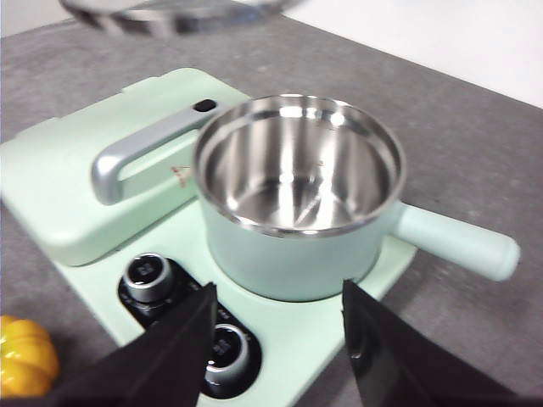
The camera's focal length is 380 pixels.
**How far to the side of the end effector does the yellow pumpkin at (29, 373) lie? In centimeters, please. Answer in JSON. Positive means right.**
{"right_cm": -17.4}

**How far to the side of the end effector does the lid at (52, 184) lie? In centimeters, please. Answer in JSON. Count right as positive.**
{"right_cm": -19.3}

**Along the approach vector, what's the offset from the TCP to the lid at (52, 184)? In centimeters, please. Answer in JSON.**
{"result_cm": 20.8}

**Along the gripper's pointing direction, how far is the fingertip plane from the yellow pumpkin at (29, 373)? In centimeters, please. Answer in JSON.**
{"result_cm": 10.1}

